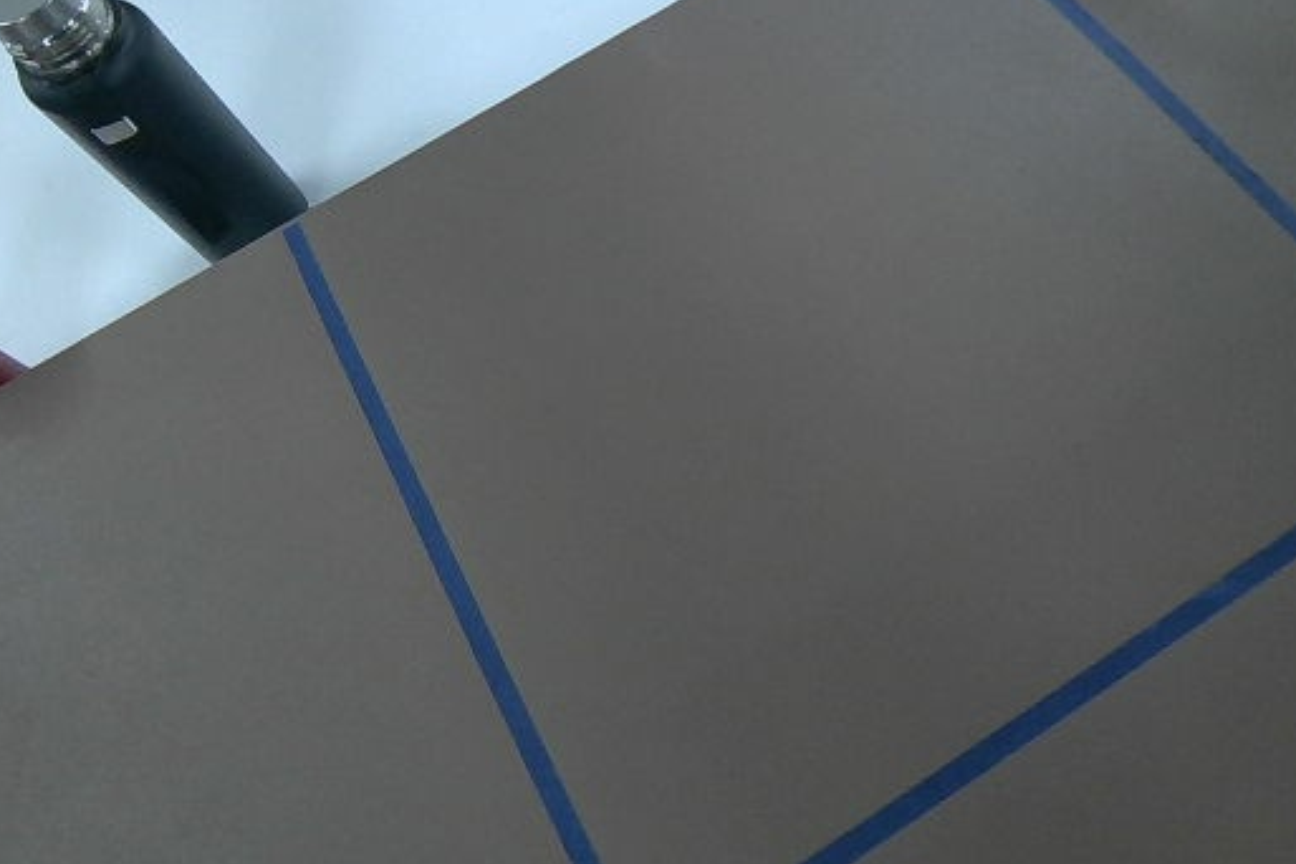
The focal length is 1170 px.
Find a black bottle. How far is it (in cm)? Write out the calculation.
Pixel: (97, 64)
Endpoints: (87, 148), (180, 55)
Apparent span = √((180 − 87)² + (148 − 55)²) = 132 px
Real span ≈ 6.5 cm
Depth = focal length × real span / apparent span = 1170 × 6.5 / 132 = 57.6 cm
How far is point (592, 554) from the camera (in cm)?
51.3
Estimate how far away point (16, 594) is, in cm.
54.5
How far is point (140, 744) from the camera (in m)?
0.505
